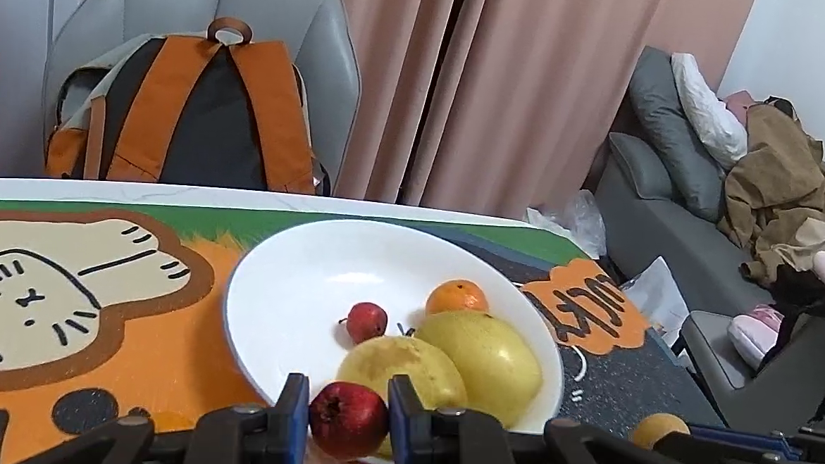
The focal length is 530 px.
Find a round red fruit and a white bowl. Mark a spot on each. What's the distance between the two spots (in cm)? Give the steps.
Round red fruit: pixel (348, 419), depth ≈ 12.1 cm
White bowl: pixel (284, 286), depth ≈ 33.4 cm
Gap in the image plane ≈ 4.7 cm
Depth gap = 33.4 − 12.1 = 21.3 cm
Straight-line distance = √(gap in the image plane² + depth gap²) = √(4.7² + 21.3²) = 21.8 cm
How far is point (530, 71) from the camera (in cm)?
162.9
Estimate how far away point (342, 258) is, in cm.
37.0
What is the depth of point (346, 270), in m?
0.37
